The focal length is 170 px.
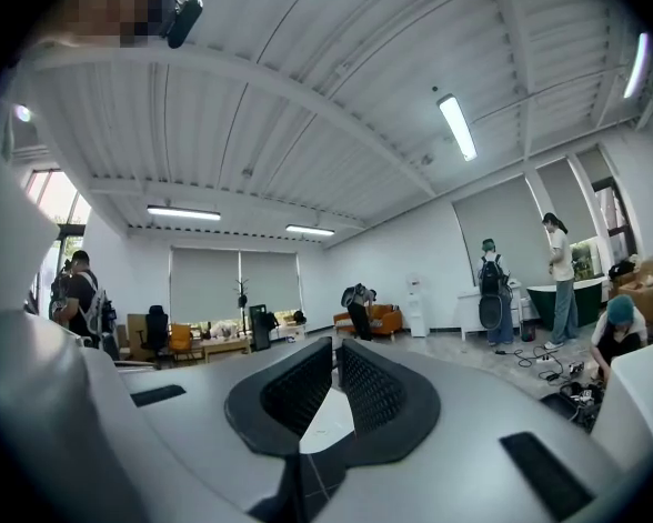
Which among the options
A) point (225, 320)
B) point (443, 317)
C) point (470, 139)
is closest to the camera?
point (470, 139)

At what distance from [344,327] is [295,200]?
317.7cm

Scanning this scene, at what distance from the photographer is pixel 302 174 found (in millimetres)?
2330

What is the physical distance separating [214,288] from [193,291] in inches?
20.65

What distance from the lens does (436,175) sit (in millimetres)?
2485

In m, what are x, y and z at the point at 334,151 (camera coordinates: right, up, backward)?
(0.093, 1.431, -1.942)

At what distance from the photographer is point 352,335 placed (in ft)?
12.816

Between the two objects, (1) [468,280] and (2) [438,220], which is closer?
(1) [468,280]

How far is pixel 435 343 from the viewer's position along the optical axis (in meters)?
2.369

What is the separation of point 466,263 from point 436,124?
7.989 ft

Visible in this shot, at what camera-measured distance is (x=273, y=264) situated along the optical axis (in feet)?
15.675

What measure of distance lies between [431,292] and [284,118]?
3.758 metres

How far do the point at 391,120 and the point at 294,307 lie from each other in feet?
15.751

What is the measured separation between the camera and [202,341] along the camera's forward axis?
2957 millimetres

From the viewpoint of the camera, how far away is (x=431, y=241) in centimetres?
311.6

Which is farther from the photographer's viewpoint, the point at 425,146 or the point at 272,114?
the point at 425,146

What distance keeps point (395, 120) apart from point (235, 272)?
459.1 centimetres

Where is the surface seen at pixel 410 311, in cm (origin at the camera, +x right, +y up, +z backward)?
(167.5, -101.8, -307.3)

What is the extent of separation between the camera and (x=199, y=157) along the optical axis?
1.626 metres

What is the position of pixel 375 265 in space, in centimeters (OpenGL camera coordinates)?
(126.7, -11.8, -418.4)

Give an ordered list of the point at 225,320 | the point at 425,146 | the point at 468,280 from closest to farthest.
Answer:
1. the point at 425,146
2. the point at 468,280
3. the point at 225,320

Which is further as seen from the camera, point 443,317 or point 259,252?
point 259,252

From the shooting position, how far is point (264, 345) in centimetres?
370.2
